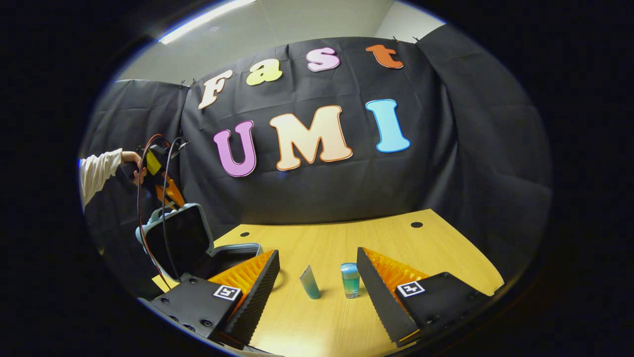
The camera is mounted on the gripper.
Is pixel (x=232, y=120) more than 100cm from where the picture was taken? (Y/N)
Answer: N.
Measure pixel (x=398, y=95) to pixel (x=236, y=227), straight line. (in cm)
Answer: 122.1cm.
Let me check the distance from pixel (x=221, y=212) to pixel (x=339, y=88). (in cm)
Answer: 106.9cm.
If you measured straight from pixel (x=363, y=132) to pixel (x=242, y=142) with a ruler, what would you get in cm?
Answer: 60.1cm.
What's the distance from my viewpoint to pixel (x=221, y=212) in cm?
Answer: 86.3cm.
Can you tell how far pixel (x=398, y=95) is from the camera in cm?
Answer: 61.3cm.
